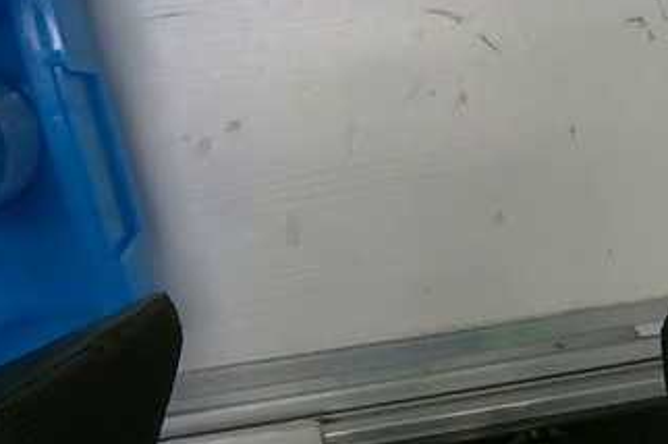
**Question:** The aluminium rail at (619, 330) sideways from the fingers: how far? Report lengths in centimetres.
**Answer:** Best guess: 8.5 centimetres to the right.

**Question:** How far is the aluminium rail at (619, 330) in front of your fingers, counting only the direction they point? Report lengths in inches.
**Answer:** Roughly 5.0 inches ahead of the tips.

